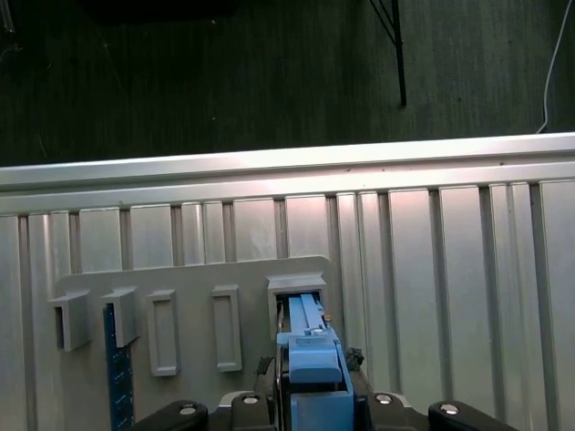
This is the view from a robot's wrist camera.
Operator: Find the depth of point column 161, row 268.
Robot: Approximately 26.6 centimeters.
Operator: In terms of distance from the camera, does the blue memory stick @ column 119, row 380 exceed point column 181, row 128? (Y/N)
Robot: N.
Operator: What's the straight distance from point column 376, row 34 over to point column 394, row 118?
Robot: Approximately 26.8 centimeters.
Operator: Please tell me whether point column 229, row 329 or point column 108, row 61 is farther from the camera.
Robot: Point column 108, row 61.
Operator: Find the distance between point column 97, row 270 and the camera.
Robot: Approximately 27.1 centimeters.
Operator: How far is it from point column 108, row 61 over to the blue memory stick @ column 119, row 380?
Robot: Approximately 112.2 centimeters.
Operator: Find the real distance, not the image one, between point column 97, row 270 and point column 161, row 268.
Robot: Approximately 5.2 centimeters.
